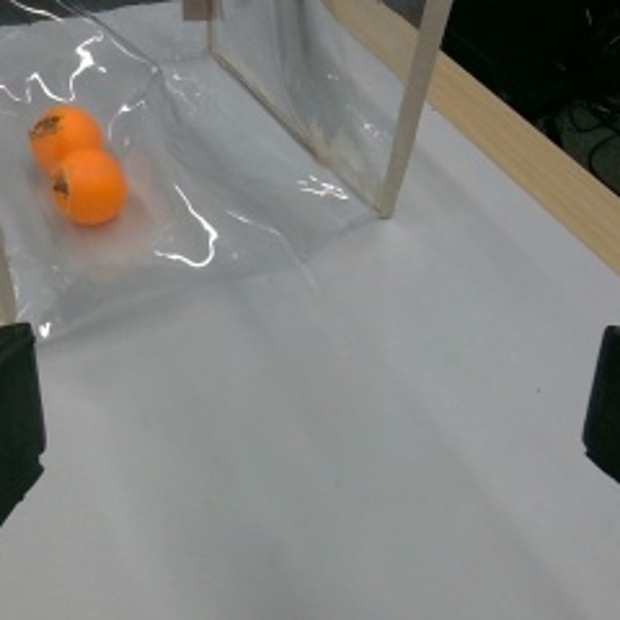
If every pixel's x were replaced by width minus x, which side would the orange ball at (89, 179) land on, left or right?
Right.

Does the orange ball fall inside the right half of the frame?
No.

